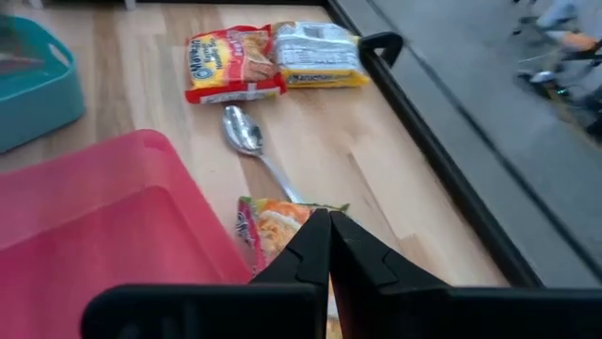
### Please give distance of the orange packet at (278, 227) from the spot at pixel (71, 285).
Best guess: 162 mm.

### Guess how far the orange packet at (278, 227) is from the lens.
It's about 237 mm away.

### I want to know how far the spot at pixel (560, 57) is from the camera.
Somewhere near 2492 mm.

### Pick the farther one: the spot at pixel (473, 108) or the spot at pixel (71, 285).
It would be the spot at pixel (473, 108).

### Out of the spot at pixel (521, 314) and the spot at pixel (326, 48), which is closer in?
The spot at pixel (521, 314), I think.

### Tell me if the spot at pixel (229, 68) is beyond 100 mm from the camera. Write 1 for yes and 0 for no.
1

